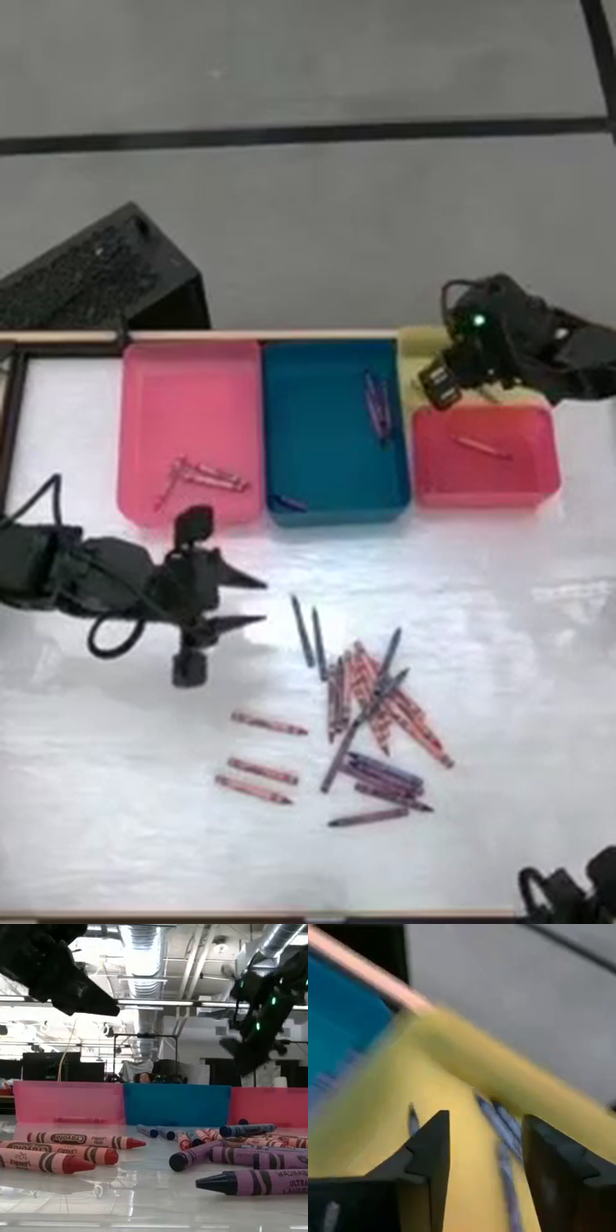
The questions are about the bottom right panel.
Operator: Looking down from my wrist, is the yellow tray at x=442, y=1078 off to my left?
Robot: yes
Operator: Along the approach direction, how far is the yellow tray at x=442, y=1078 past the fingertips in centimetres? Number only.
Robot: 11.3
